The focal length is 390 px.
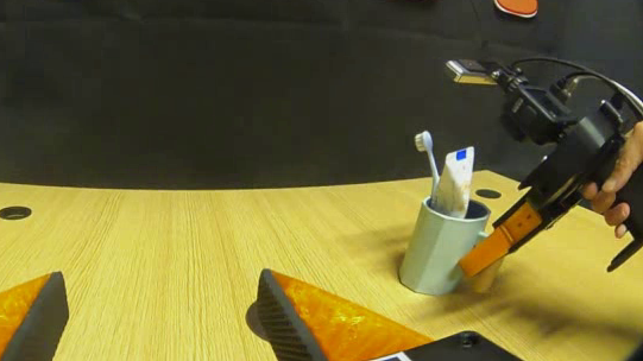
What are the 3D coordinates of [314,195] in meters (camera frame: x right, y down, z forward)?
(-0.012, 0.030, 0.698)

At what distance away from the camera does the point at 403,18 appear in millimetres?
644

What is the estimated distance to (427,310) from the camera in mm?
398

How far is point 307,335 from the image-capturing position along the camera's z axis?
112 mm

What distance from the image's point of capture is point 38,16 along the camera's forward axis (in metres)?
0.397

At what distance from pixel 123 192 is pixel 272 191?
267mm

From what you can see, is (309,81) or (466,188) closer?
(466,188)

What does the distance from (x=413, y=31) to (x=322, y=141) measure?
292mm

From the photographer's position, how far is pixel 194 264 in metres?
0.431

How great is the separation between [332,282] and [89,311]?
266 mm

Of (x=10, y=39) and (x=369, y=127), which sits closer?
(x=10, y=39)

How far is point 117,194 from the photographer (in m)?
0.569

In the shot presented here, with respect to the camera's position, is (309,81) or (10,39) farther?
(309,81)

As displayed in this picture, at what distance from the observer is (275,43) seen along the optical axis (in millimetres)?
572

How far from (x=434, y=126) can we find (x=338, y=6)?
1.138 ft

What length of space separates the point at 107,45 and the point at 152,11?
0.308 ft

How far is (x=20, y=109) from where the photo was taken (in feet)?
1.485

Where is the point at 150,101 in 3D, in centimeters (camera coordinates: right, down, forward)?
(-26.4, -14.0, 53.7)

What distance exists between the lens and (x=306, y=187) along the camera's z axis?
727 mm

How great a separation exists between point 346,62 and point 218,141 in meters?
0.272

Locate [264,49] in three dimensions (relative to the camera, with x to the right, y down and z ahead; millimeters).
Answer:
(-82, -235, 570)

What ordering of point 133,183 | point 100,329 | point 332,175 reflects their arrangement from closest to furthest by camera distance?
point 100,329
point 133,183
point 332,175

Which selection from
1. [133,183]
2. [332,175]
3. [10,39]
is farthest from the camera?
[332,175]
